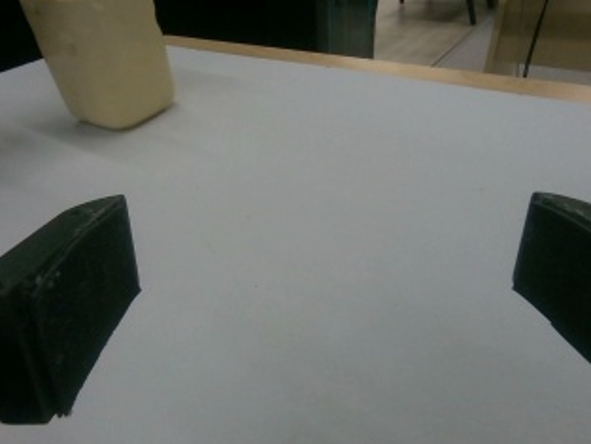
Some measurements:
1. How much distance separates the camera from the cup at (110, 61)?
0.334 m.
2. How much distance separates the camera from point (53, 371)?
0.064 m.
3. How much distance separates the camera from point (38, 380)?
0.063 m.
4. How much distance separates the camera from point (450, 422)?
0.154 m.
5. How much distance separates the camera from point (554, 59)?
1.353 m.
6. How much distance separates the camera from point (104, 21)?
0.318 m.
